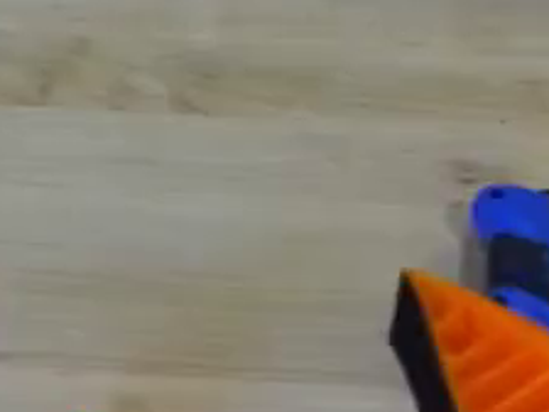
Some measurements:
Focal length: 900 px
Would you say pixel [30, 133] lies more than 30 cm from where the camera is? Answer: Yes
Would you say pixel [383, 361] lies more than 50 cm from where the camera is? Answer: No
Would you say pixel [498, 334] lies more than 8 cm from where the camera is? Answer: Yes
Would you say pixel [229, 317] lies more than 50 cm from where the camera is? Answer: No
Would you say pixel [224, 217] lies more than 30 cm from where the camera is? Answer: Yes
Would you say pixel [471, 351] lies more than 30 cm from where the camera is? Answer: No
